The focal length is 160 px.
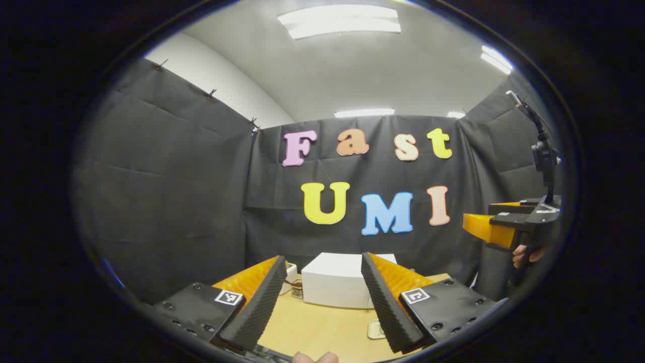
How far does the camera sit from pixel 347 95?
291.7 centimetres

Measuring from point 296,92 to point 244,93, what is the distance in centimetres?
118.3

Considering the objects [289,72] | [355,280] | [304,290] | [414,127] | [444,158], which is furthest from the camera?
[289,72]

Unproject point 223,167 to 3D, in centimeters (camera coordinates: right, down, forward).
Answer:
(-79.0, -16.0, 112.3)

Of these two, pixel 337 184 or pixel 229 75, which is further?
pixel 229 75

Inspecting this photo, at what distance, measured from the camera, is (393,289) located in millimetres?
77

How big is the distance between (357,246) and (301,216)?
0.475m

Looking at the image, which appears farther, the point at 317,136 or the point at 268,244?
the point at 317,136

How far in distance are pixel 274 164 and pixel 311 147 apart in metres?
0.365

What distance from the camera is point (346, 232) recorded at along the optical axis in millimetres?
1072

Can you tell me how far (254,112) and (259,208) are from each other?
7.639 ft

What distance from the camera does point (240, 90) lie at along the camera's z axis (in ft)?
7.129

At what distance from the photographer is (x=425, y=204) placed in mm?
981

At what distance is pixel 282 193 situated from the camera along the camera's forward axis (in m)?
1.253

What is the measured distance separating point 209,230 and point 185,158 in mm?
588

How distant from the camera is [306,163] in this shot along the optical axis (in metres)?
1.299

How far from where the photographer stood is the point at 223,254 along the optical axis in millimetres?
917

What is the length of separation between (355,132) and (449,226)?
1.142m

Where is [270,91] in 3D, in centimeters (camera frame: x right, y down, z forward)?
(-115.4, -239.0, 294.3)

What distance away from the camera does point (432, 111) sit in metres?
2.670

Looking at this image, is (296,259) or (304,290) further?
(296,259)

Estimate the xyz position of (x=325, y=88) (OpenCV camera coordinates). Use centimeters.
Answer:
(8.1, -226.4, 279.2)

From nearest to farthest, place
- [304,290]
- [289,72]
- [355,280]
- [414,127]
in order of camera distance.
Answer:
[355,280]
[304,290]
[414,127]
[289,72]
